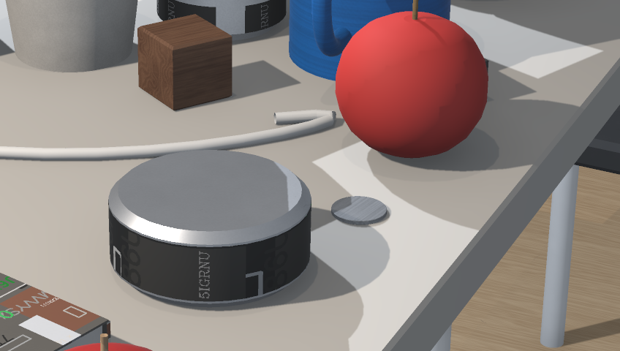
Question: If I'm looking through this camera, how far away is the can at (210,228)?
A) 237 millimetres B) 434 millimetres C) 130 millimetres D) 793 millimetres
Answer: D

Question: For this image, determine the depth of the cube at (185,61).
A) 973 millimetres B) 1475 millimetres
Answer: A

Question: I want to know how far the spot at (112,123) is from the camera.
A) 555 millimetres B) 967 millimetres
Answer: B

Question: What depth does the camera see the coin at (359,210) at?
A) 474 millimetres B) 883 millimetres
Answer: B

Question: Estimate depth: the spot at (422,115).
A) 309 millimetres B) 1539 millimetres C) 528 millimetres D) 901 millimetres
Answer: D

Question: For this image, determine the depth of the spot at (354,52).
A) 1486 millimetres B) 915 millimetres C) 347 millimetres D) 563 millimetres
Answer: B

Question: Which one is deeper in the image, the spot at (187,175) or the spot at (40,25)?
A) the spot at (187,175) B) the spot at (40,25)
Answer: B

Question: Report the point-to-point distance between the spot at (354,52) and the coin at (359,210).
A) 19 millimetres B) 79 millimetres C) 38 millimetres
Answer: B

